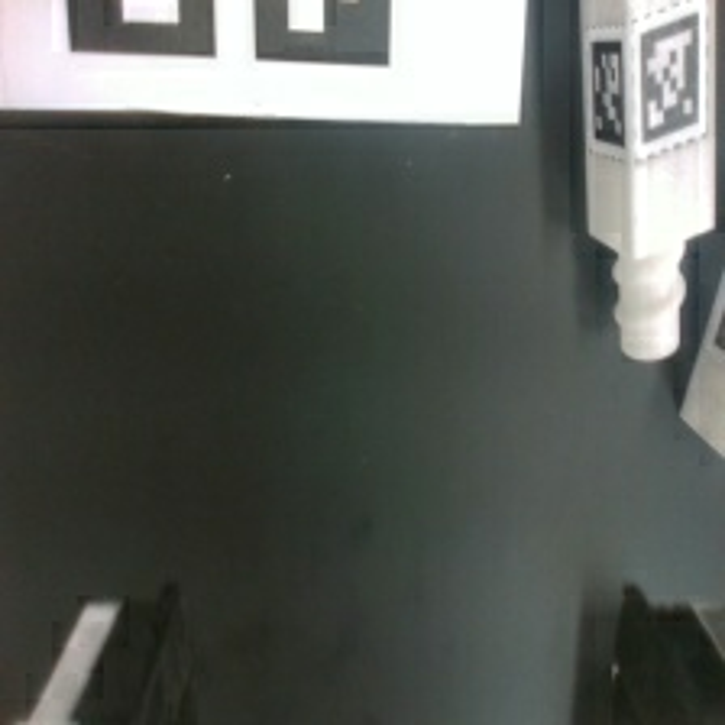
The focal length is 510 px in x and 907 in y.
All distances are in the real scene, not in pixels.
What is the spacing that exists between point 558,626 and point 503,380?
75 millimetres

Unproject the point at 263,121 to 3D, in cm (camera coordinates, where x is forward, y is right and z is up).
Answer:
(18.6, -3.8, 4.8)

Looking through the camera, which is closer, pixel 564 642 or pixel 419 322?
pixel 419 322

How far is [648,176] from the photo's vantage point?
174 mm

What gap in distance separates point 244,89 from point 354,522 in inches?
4.19

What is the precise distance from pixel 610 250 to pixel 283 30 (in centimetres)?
13.8

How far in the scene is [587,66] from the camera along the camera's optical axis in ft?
0.626

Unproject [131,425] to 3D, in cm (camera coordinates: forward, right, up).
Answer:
(19.9, -9.2, -1.5)

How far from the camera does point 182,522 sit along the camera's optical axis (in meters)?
0.208

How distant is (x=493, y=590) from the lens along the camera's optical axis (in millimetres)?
230

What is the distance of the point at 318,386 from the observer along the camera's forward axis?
205 millimetres

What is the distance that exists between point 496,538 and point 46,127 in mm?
197

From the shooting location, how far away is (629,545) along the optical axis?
23.4 cm

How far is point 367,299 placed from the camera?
0.201 meters

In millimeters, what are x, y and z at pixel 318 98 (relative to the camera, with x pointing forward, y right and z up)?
(186, -18, 53)

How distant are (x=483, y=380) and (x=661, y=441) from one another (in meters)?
0.085

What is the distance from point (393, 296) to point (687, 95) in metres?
0.108

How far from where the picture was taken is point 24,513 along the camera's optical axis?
0.654 ft

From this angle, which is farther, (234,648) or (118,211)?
(234,648)

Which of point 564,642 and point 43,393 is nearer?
point 43,393

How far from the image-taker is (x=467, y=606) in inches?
9.03
